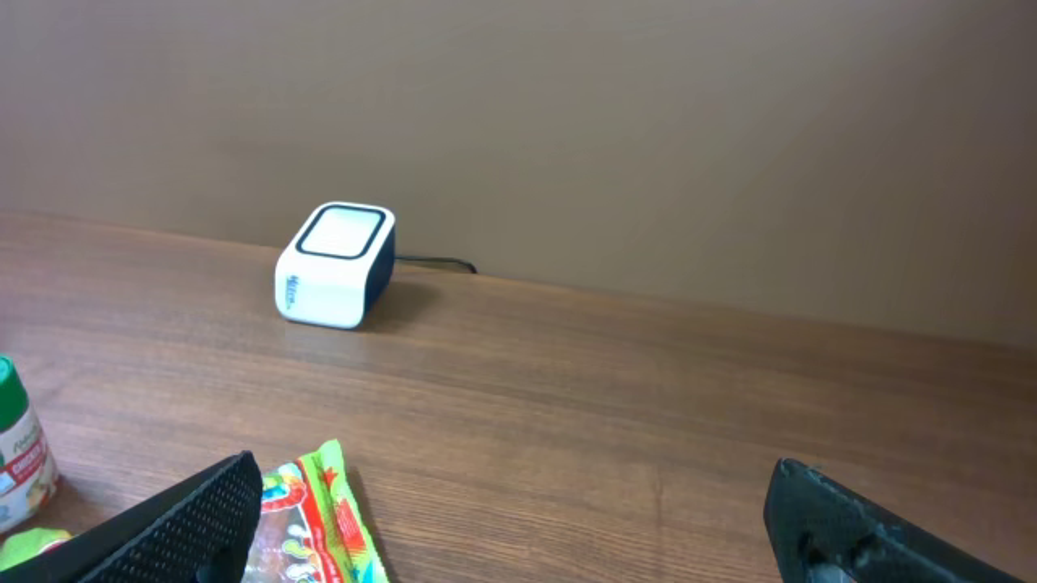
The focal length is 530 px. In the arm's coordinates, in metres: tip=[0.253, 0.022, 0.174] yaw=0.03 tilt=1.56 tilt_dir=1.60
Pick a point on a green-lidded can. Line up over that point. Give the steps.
Green-lidded can: pixel (29, 480)
Spot straight below the gripper: below the picture
Offset right in the picture ~ -0.253 m
Offset up in the picture ~ 0.142 m
Picture right, in the arm's axes = (cos(yaw), sin(yaw)) = (cos(0.03), sin(0.03)) = (1.000, 0.030)
Picture up, in the arm's axes = (-sin(yaw), cos(yaw)) = (-0.030, 1.000)
Move = offset right * picture right + offset up * picture up = -0.253 * (1.000, 0.030) + 0.142 * (-0.030, 1.000) = (-0.257, 0.134) m
Goal = tip + move = (0.253, 0.022) + (-0.257, 0.134) = (-0.004, 0.156) m
Length of the move = sqrt((-0.257)**2 + 0.134**2) = 0.290 m
Lined up to begin with (within 0.02 m)? 0.290 >= 0.02, so no
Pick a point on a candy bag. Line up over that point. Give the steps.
Candy bag: pixel (311, 543)
Spot straight below the gripper: below the picture
Offset right in the picture ~ -0.087 m
Offset up in the picture ~ 0.109 m
Picture right, in the arm's axes = (cos(yaw), sin(yaw)) = (cos(0.03), sin(0.03)) = (1.000, 0.030)
Picture up, in the arm's axes = (-sin(yaw), cos(yaw)) = (-0.030, 1.000)
Move = offset right * picture right + offset up * picture up = -0.087 * (1.000, 0.030) + 0.109 * (-0.030, 1.000) = (-0.090, 0.106) m
Goal = tip + move = (0.253, 0.022) + (-0.090, 0.106) = (0.163, 0.128) m
Length of the move = sqrt((-0.090)**2 + 0.106**2) = 0.139 m
Lined up to begin with (within 0.02 m)? 0.139 >= 0.02, so no
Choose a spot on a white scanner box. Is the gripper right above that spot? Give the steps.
White scanner box: pixel (332, 272)
Spot straight below the gripper: below the picture
Offset right in the picture ~ -0.159 m
Offset up in the picture ~ 0.373 m
Picture right, in the arm's axes = (cos(yaw), sin(yaw)) = (cos(0.03), sin(0.03)) = (1.000, 0.030)
Picture up, in the arm's axes = (-sin(yaw), cos(yaw)) = (-0.030, 1.000)
Move = offset right * picture right + offset up * picture up = -0.159 * (1.000, 0.030) + 0.373 * (-0.030, 1.000) = (-0.170, 0.368) m
Goal = tip + move = (0.253, 0.022) + (-0.170, 0.368) = (0.083, 0.390) m
Length of the move = sqrt((-0.170)**2 + 0.368**2) = 0.405 m
Lined up (within 0.02 m)? 0.405 >= 0.02, so no
